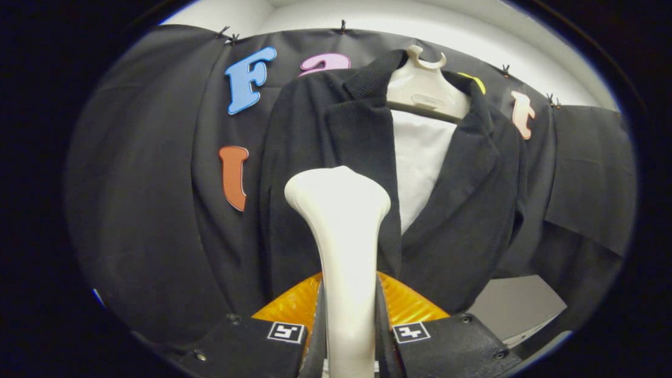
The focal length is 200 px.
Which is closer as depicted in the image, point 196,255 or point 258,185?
point 258,185

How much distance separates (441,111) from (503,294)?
0.62 m

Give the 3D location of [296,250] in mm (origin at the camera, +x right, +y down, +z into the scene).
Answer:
(-48, 82, 221)

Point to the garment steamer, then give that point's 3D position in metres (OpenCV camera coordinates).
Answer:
(339, 229), at (0.002, 0.030, 0.124)

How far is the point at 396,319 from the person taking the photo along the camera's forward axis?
0.07 metres

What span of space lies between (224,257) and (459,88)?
42.40 inches

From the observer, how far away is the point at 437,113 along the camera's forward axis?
0.681 ft

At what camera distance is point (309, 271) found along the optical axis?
218mm

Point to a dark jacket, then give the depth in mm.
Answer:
[462, 217], 201 mm

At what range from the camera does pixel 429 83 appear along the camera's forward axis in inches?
8.28

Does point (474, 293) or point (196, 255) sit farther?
point (196, 255)

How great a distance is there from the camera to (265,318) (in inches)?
2.94

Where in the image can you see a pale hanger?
(423,91)

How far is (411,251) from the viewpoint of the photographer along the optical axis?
0.663 feet

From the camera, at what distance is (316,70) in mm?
594

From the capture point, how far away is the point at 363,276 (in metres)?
0.11

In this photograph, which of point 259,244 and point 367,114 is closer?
point 367,114

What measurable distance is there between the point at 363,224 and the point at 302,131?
0.14 metres

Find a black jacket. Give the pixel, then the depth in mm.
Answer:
(420, 157), 206 mm

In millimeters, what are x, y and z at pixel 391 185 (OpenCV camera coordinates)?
(59, -4, 204)

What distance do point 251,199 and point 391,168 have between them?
0.18 m
